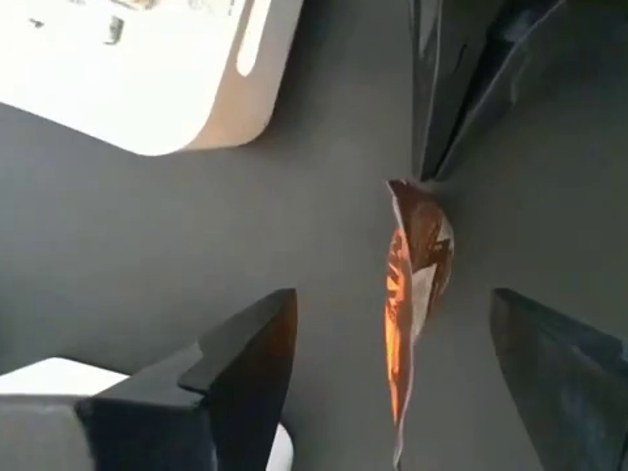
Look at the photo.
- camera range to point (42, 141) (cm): 27
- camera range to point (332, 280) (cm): 24
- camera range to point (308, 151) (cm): 23
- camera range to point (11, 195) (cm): 28
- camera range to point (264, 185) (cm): 24
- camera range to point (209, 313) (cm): 26
